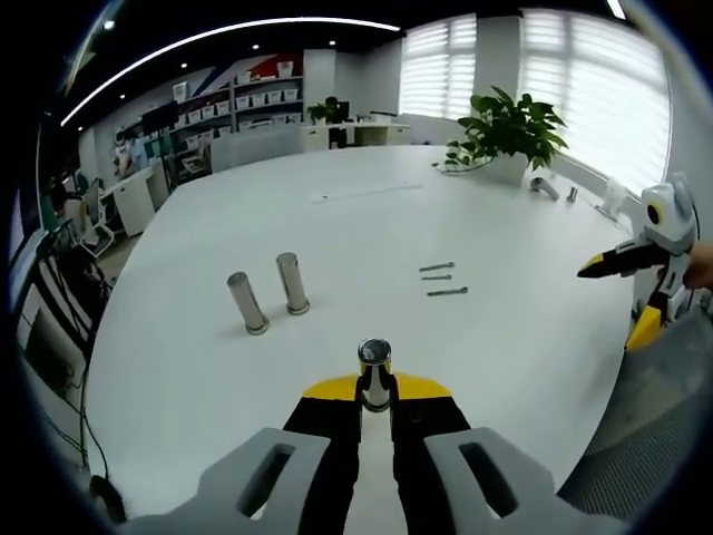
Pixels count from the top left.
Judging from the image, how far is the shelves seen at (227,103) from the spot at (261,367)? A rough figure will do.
Approximately 540 centimeters.
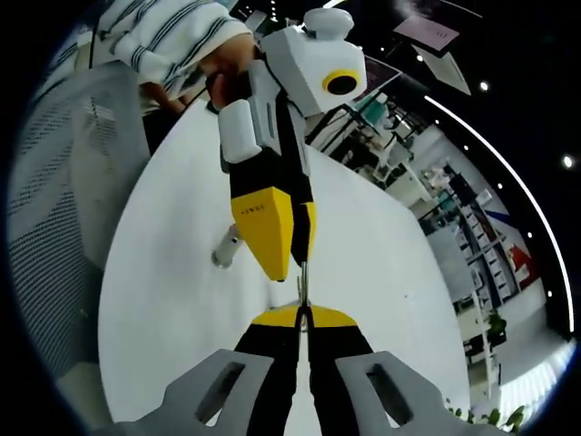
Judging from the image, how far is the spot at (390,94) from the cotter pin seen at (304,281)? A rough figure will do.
Approximately 202 centimeters.
